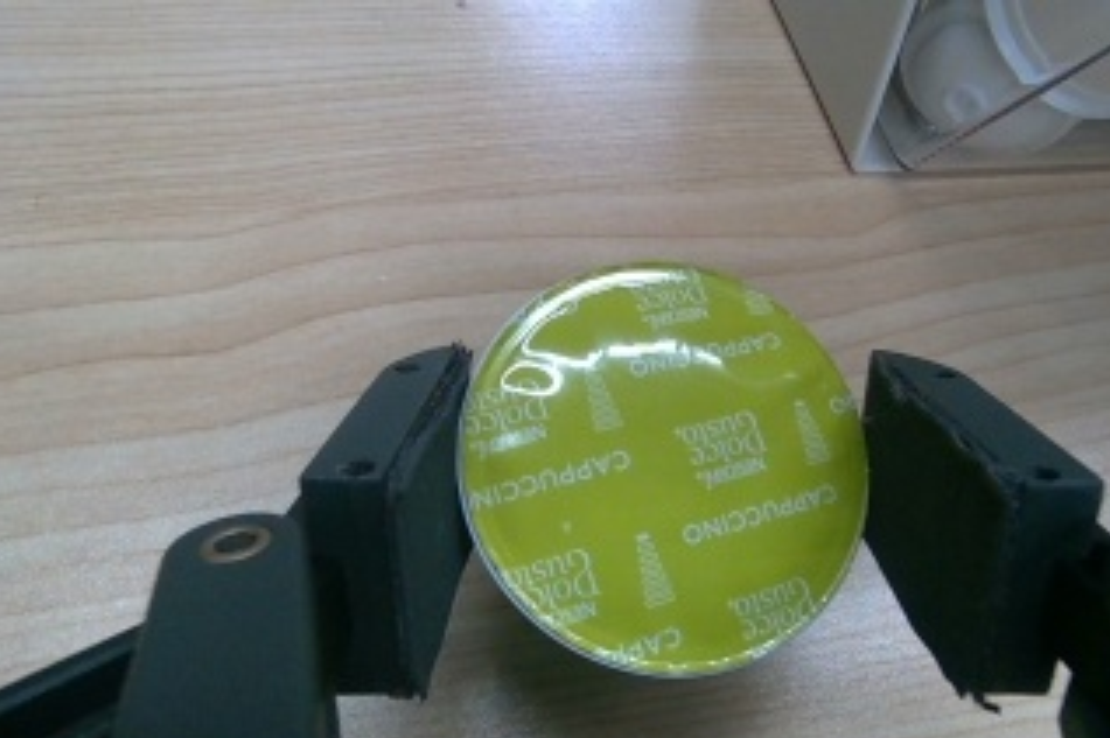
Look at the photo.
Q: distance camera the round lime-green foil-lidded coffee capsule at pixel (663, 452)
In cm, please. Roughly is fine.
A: 9
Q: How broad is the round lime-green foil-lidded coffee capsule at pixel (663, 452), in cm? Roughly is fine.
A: 5
